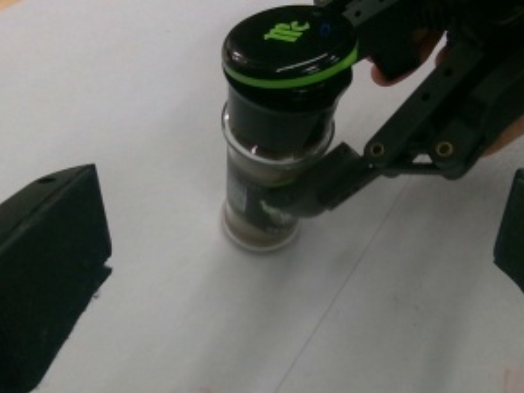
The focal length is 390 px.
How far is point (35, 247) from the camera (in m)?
0.06
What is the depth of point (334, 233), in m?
0.21
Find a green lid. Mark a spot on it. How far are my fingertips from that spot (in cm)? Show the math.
Where the fingertips would meet: at (296, 199), depth ≈ 10.8 cm
Green lid: at (290, 45), depth ≈ 11.5 cm
Ahead = object depth - fingertip depth = 11.5 - 10.8 = 0.7 cm
Right of the fingertips ≈ -0.1 cm
Down from the fingertips ≈ -4.6 cm
Distance = sqrt(ahead^2 + right^2 + down^2) = sqrt(0.7^2 + (-0.1)^2 + (-4.6)^2) = 4.7 cm
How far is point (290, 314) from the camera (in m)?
0.19
